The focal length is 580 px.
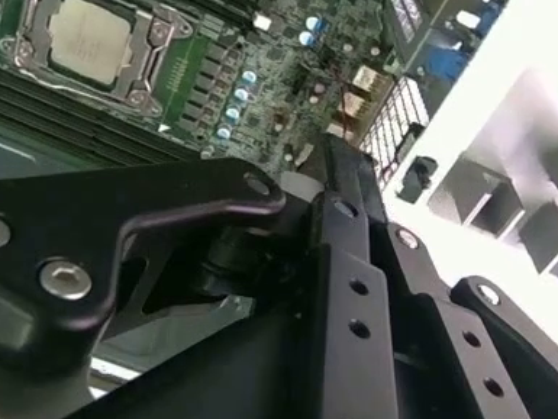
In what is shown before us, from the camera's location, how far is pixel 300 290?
0.101 m

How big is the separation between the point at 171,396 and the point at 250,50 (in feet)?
0.954

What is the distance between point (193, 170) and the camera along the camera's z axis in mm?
110

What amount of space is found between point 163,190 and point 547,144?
0.336m

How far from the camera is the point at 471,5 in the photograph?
0.689ft

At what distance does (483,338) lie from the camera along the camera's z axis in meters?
0.097

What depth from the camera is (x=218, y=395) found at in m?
0.074

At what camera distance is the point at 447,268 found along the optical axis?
1.435 feet

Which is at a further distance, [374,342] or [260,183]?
[260,183]

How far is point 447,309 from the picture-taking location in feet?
0.330

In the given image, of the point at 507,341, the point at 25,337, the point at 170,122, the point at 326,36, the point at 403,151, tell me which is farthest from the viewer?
the point at 170,122

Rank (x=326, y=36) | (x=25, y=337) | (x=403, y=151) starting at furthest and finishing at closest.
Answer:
1. (x=326, y=36)
2. (x=403, y=151)
3. (x=25, y=337)

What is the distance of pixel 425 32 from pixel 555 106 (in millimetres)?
181

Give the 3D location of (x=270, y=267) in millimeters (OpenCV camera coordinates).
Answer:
(-2, 12, 116)

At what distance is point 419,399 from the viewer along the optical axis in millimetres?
88

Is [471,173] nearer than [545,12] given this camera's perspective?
No

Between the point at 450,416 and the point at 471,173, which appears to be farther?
the point at 471,173

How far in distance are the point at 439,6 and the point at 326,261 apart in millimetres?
154

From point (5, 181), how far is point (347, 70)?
27.5 centimetres

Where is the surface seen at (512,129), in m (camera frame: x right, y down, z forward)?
(0.152, -0.052, 0.367)

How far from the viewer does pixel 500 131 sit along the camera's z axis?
36.8 centimetres

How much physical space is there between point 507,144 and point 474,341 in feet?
1.009

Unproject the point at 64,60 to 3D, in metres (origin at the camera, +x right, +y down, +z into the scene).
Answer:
(-0.127, -0.088, 0.341)
